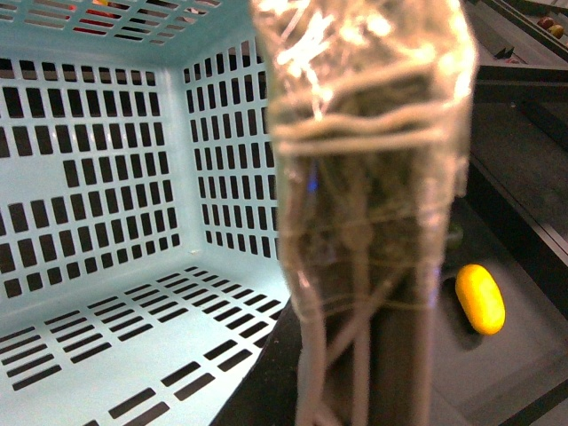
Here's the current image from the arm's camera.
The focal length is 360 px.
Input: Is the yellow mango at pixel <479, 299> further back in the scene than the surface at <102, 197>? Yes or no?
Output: yes
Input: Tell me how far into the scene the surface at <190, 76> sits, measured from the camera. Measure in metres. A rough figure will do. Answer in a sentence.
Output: Relative to the camera, the surface at <190, 76> sits at a depth of 0.33 metres.
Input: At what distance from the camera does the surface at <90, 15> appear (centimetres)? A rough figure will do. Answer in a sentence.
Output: The surface at <90, 15> appears at a camera distance of 24 centimetres.
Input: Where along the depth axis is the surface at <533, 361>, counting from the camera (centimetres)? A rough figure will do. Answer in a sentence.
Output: The distance between the lens and the surface at <533, 361> is 64 centimetres.
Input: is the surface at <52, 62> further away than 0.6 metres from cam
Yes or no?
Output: no
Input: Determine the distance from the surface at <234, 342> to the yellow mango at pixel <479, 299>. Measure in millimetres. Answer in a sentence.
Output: As the crow flies, the surface at <234, 342> to the yellow mango at pixel <479, 299> is 539 millimetres.
